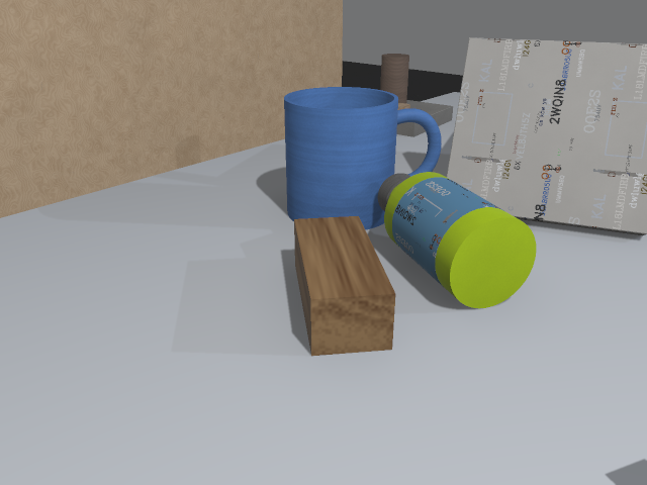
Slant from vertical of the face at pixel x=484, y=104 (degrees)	27
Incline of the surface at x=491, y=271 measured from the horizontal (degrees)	90
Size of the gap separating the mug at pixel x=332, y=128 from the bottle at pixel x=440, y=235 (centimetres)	0.6
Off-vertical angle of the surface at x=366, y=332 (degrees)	0
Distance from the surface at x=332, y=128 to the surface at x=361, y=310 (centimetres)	15.0
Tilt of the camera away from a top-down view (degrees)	65
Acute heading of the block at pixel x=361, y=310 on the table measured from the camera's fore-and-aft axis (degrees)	7
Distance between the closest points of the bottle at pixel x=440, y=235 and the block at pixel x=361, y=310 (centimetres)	1.9
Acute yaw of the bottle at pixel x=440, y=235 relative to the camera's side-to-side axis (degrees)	70
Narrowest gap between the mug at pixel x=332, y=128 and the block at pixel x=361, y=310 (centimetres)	4.6
